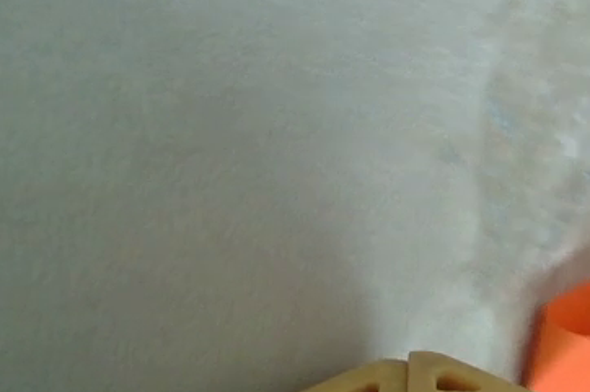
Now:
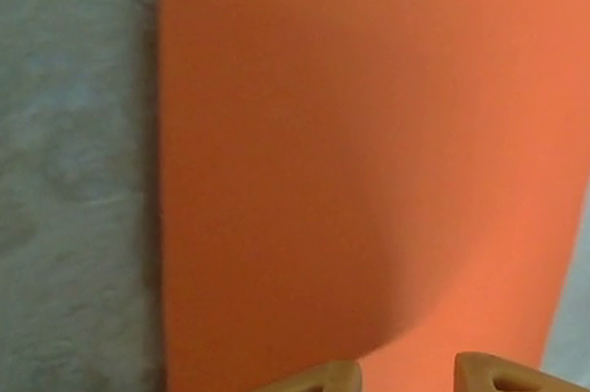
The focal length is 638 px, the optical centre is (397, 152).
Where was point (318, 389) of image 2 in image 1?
on the gripper
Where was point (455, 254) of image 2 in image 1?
out of view
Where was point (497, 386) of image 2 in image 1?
on the gripper
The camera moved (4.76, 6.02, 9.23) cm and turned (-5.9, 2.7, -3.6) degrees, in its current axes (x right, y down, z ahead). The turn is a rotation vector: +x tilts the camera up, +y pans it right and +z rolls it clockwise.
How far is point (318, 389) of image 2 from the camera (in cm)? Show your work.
Same point in image 1: it moves with the camera, so can't triangulate
Depth ≈ 8.1 cm
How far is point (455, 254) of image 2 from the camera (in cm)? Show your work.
Same point in image 1: out of view, so can't triangulate
Depth ≈ 11.1 cm
